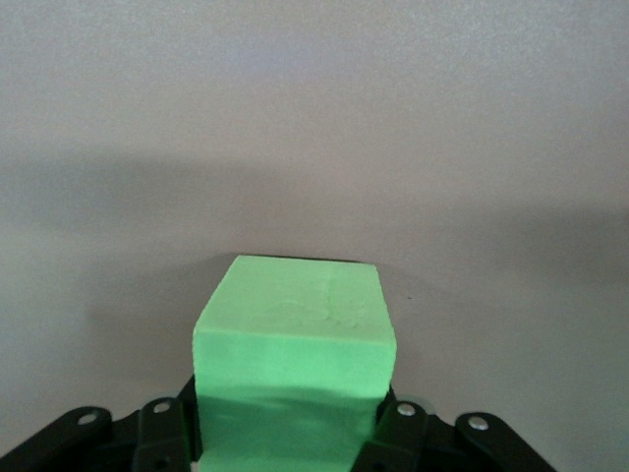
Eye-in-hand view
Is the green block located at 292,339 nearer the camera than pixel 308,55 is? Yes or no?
Yes.
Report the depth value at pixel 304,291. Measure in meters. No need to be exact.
0.14 m.
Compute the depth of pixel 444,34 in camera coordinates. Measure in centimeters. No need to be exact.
14 cm.
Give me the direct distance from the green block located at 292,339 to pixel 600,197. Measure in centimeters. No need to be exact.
14 cm.
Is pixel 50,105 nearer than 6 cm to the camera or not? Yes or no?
No.
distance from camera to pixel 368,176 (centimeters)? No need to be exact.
16 cm.
